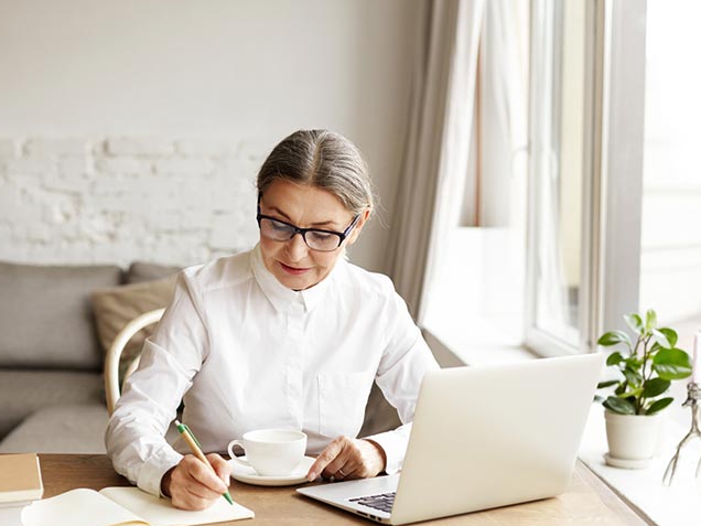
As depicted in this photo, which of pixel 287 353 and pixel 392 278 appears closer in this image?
pixel 287 353

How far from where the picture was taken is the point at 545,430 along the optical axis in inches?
49.6

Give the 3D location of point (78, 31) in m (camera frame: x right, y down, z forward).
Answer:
(-1.17, -1.00, 4.16)

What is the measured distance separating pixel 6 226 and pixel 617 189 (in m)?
2.83

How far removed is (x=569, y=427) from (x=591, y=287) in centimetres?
117

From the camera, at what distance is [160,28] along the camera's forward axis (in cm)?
417

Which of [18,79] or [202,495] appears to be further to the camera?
[18,79]

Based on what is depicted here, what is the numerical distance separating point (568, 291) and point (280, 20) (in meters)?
1.97

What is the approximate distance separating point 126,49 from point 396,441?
3.12 metres

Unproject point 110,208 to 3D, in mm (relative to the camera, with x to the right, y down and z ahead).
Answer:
(-1042, -235, 4182)

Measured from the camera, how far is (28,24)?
415cm

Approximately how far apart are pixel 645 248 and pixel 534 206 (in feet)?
3.16

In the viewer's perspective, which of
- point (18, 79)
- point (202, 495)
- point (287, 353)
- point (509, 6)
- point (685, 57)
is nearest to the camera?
point (202, 495)

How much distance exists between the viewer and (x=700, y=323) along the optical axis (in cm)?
220

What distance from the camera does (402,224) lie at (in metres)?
3.97

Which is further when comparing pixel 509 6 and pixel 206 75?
pixel 206 75

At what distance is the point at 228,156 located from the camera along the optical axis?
13.7 ft

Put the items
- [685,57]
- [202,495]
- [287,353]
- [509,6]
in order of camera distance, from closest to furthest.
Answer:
[202,495]
[287,353]
[685,57]
[509,6]

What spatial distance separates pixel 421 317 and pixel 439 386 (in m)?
2.40

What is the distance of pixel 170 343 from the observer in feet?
5.32

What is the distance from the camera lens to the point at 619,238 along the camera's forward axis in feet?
7.56

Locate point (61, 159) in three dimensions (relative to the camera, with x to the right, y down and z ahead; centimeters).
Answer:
(-125, -45, 415)

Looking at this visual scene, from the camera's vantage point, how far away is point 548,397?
1.24 m
